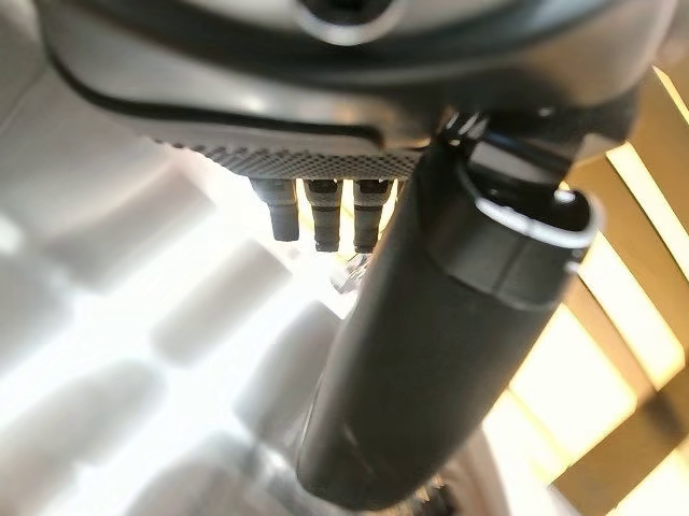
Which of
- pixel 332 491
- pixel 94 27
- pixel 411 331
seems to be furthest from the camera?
pixel 332 491

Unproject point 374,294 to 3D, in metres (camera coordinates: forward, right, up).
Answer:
(0.068, 0.003, -0.004)

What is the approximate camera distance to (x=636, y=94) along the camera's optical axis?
47mm

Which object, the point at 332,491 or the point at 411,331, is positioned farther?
the point at 332,491

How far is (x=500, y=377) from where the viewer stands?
6.4cm

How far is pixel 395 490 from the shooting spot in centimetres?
8.4

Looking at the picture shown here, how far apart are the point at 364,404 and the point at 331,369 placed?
0.046 feet

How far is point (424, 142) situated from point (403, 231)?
0.053 feet

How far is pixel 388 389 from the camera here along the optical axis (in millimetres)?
70

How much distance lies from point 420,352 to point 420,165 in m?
0.04

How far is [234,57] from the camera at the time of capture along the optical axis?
0.04 m

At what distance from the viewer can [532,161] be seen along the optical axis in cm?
5.1

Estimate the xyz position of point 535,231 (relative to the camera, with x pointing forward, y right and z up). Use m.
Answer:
(0.050, 0.027, 0.006)

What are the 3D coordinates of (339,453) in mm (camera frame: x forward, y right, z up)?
(83, -5, -45)

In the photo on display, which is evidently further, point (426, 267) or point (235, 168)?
point (235, 168)

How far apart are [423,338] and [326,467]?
52 mm

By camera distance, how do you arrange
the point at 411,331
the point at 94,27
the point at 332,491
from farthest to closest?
the point at 332,491 → the point at 411,331 → the point at 94,27

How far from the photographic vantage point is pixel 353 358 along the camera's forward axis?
73 mm

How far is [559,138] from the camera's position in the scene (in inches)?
1.93

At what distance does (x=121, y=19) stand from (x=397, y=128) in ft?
0.13

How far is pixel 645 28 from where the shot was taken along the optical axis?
0.04 m
